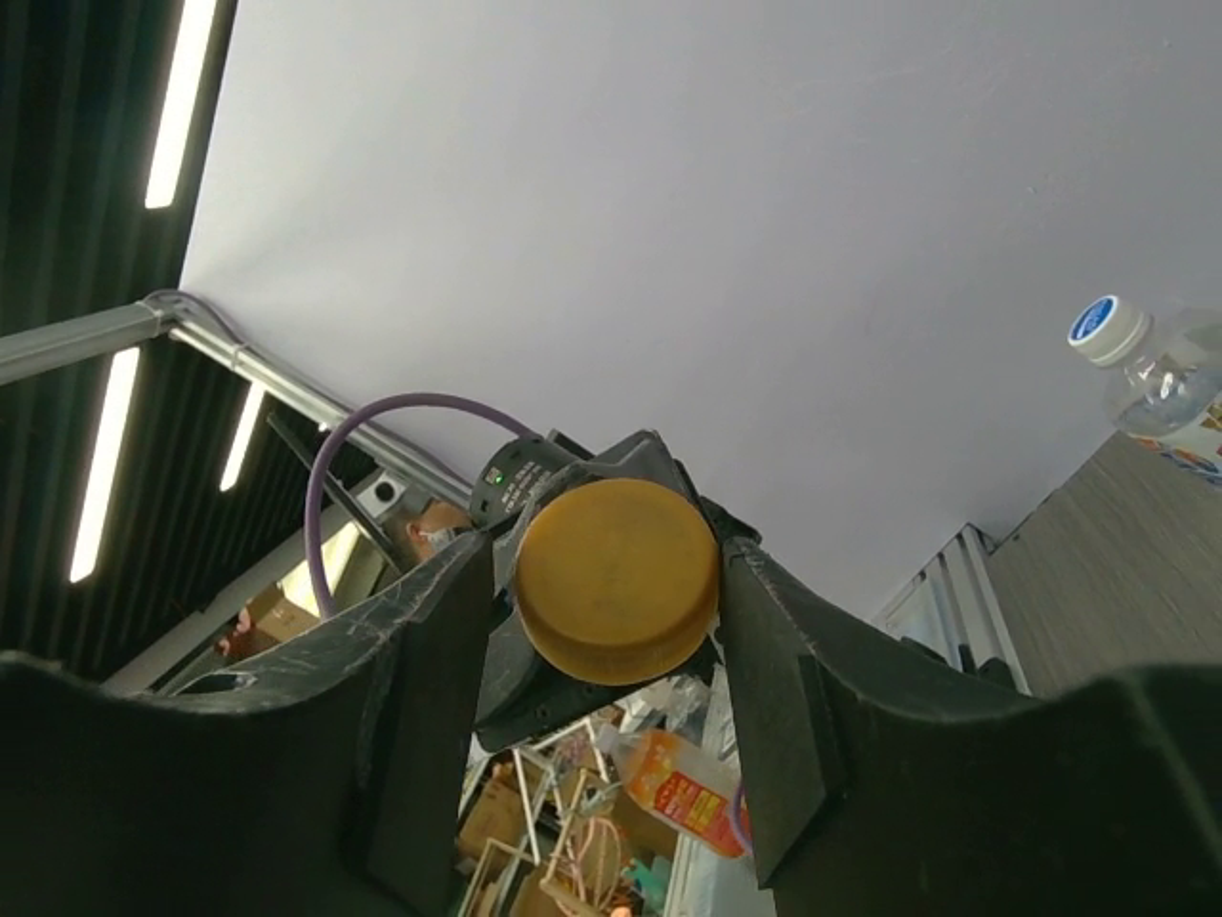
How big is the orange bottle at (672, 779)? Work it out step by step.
True size ≈ 15.8 cm
Edge pixels: (600, 736), (728, 813)
Size in the image = √((728 - 600)² + (813 - 736)²) = 149 px
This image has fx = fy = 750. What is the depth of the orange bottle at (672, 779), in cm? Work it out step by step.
Distance = focal length · true size / size in the image = 750 · 15.8 / 149 = 79.5 cm
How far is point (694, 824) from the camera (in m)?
0.797
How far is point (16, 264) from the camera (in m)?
2.265
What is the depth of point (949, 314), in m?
0.702
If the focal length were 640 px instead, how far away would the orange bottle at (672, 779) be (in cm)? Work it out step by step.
Distance = focal length · true size / size in the image = 640 · 15.8 / 149 = 67.9 cm
